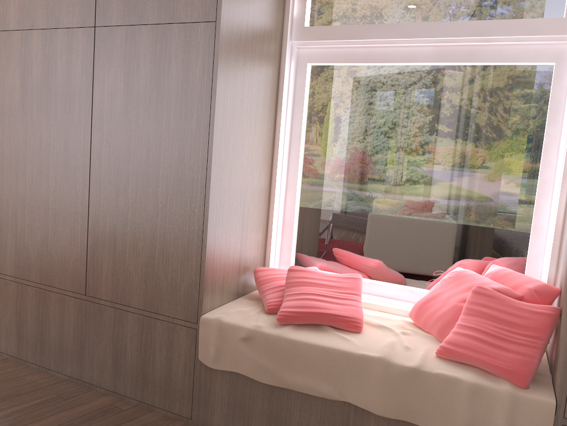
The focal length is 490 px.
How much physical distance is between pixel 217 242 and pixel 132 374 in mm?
800

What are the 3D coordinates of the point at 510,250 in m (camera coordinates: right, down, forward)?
(1.07, 0.18, 2.32)

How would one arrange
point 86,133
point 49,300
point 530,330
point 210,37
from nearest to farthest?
point 530,330 < point 210,37 < point 86,133 < point 49,300

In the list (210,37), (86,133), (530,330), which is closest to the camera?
(530,330)

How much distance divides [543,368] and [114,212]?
1.98 meters

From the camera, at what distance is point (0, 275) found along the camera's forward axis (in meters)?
2.76

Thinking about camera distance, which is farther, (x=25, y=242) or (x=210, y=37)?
(x=25, y=242)

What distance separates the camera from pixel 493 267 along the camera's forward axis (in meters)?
2.25

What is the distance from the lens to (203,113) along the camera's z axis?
212 cm

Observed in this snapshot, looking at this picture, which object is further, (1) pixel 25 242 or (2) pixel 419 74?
(1) pixel 25 242

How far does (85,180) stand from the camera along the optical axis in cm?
244

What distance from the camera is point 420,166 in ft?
8.06

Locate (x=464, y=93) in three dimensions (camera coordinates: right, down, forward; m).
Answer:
(0.87, -0.57, 2.35)

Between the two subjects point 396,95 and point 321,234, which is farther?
point 321,234

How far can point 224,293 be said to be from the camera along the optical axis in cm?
236

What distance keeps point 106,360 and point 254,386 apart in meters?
0.84

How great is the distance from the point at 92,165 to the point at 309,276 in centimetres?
119

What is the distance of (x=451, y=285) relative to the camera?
7.24ft

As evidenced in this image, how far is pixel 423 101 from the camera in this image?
2.43 m

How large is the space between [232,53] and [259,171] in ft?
2.03

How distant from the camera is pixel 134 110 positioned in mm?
2278

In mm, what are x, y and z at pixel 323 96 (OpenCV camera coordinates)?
(216, -627, 2643)

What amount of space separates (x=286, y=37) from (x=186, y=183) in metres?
0.99
